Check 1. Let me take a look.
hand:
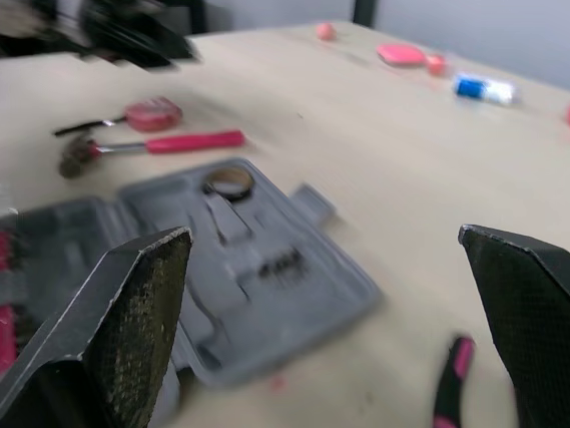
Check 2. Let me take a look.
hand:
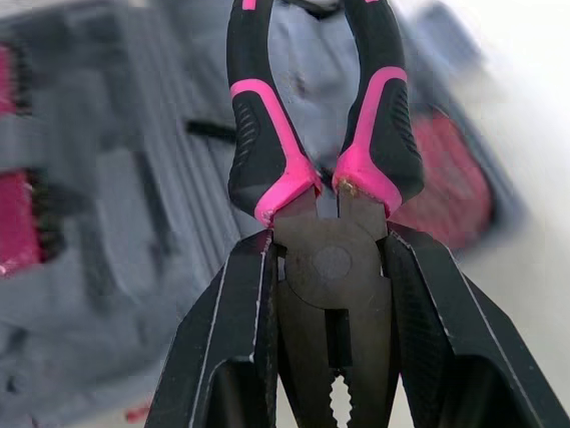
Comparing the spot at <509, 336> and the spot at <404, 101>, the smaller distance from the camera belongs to the spot at <509, 336>.
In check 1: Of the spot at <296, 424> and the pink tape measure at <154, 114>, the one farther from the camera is the pink tape measure at <154, 114>.
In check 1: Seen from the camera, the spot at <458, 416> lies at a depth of 18.9 centimeters.
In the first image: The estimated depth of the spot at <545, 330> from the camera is 6.8 centimeters.
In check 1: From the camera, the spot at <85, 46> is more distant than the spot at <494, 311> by 26.5 centimeters.
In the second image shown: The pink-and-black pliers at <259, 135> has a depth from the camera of 9.4 centimeters.
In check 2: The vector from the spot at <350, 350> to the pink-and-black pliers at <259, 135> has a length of 5.2 centimeters.
